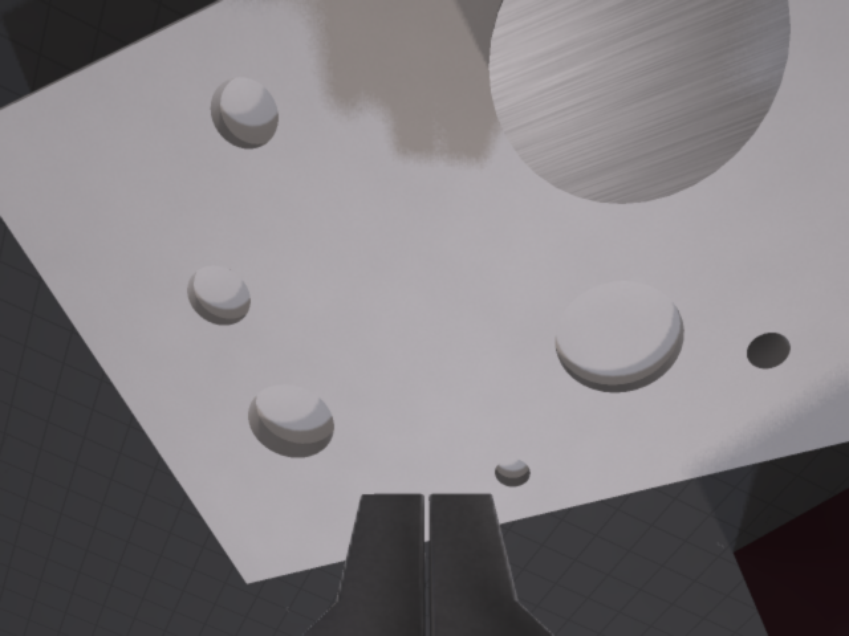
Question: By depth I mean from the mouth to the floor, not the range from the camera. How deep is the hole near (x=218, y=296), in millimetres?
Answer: 4 millimeters

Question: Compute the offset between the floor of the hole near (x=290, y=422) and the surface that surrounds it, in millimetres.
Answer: 7 millimeters

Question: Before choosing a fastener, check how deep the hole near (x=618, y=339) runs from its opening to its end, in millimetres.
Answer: 4 millimeters

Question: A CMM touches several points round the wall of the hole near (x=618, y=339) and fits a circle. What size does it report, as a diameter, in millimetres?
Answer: 30 millimeters

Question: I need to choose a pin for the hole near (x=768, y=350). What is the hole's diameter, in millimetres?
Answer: 10 millimeters

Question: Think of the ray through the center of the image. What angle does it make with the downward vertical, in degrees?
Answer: 26 degrees

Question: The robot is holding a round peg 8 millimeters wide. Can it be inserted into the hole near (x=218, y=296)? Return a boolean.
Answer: true

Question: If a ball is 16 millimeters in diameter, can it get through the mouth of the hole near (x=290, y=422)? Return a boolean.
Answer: true

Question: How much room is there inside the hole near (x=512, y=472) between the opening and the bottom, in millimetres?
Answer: 4 millimeters

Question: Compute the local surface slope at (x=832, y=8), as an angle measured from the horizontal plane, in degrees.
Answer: 0 degrees

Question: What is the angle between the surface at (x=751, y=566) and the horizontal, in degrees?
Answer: 90 degrees

